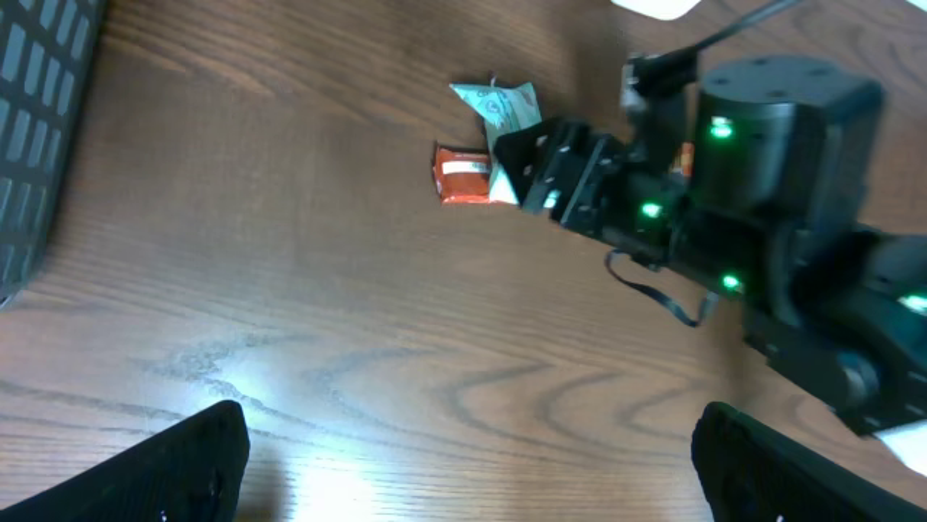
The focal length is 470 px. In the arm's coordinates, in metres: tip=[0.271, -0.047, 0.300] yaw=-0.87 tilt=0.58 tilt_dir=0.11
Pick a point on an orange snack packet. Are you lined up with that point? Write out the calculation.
Orange snack packet: at (461, 167)
Where the gripper would land: (336, 307)
Gap right in the image ≈ 0.101 m
Gap up in the image ≈ 0.119 m
Image right, in the arm's axes = (cos(yaw), sin(yaw)) = (cos(-0.87), sin(-0.87)) = (0.645, -0.764)
Image up, in the arm's axes = (-sin(yaw), cos(yaw)) = (0.764, 0.645)
Move = gap right × image right + gap up × image up = 0.101 × (0.645, -0.764) + 0.119 × (0.764, 0.645) = (0.156, 0.000) m
New position = tip + move = (0.271, -0.047) + (0.156, 0.000) = (0.427, -0.047) m
Length of the move = √(0.156² + 0.000²) = 0.156 m
Lined up (within 0.02 m)? 0.156 ≥ 0.02, so no
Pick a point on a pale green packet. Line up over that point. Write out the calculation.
Pale green packet: at (507, 108)
Where the gripper would land: (336, 307)
Gap right in the image ≈ 0.141 m
Gap up in the image ≈ 0.174 m
Image right, in the arm's axes = (cos(yaw), sin(yaw)) = (cos(-0.87), sin(-0.87)) = (0.645, -0.764)
Image up, in the arm's axes = (-sin(yaw), cos(yaw)) = (0.764, 0.645)
Move = gap right × image right + gap up × image up = 0.141 × (0.645, -0.764) + 0.174 × (0.764, 0.645) = (0.224, 0.005) m
New position = tip + move = (0.271, -0.047) + (0.224, 0.005) = (0.495, -0.042) m
Length of the move = √(0.224² + 0.005²) = 0.224 m
Lined up to begin with (within 0.02 m)? 0.224 ≥ 0.02, so no
